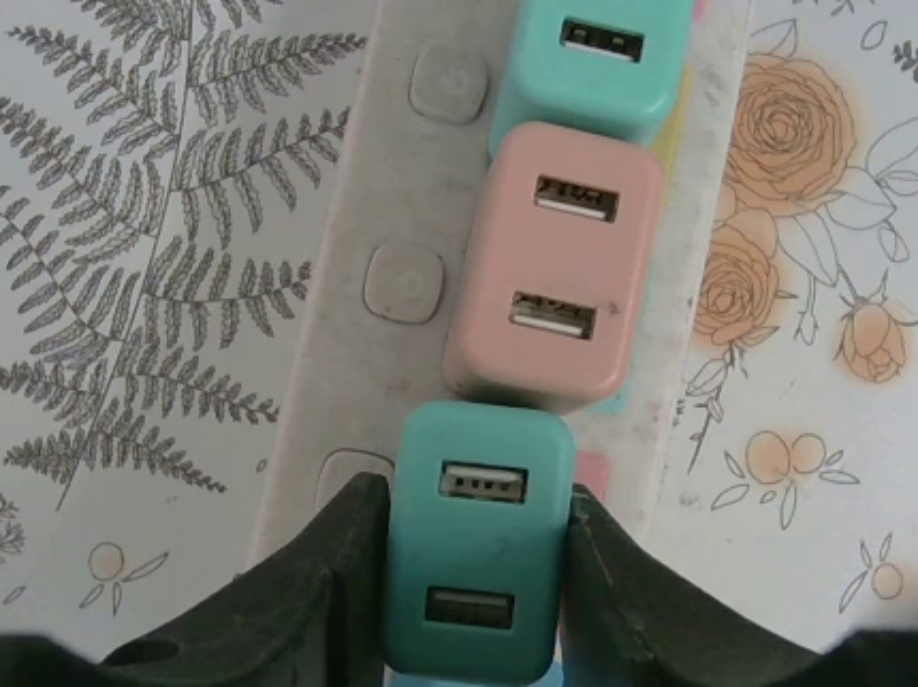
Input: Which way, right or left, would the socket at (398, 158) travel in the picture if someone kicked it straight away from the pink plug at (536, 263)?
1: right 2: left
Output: 2
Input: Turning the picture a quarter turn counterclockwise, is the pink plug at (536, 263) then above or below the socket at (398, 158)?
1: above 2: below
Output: 1
